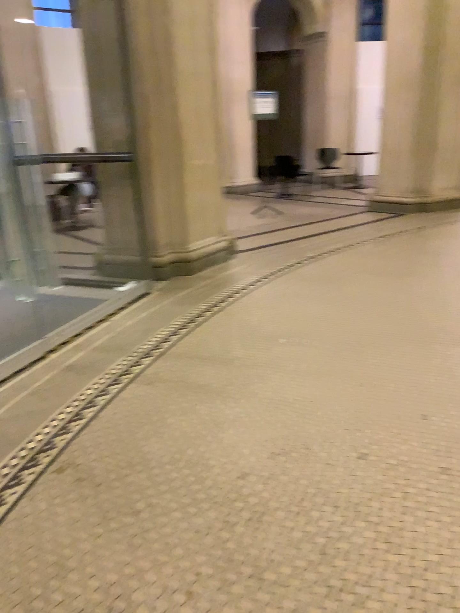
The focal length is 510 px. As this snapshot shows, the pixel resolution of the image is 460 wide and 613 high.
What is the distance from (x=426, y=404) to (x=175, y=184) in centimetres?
322

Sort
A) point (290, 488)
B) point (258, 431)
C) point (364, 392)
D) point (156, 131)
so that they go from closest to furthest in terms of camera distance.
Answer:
point (290, 488) → point (258, 431) → point (364, 392) → point (156, 131)

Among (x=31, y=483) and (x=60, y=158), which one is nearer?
(x=31, y=483)

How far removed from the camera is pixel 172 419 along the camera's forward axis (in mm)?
2455

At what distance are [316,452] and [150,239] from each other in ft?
10.2

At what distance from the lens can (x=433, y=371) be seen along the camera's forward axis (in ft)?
9.27

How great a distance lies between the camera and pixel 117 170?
4660 millimetres

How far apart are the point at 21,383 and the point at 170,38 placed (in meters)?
3.27

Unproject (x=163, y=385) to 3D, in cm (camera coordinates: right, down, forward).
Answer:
(-36, 47, 278)

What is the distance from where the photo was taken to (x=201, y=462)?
213 cm

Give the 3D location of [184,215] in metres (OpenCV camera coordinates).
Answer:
(-0.44, -0.83, 4.99)

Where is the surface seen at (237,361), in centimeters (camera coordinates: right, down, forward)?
(5, 37, 303)

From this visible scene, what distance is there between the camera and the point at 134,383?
2820 mm

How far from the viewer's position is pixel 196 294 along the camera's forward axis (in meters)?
4.26

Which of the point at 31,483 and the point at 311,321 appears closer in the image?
the point at 31,483

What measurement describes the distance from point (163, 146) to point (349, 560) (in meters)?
3.92

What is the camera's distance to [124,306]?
4.03m

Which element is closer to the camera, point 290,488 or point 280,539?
point 280,539

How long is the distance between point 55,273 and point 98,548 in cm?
350

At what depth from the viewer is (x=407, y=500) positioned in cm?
187

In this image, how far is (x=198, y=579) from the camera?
1.58 m

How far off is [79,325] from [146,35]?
2.57 meters

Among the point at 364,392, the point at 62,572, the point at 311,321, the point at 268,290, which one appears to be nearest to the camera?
the point at 62,572
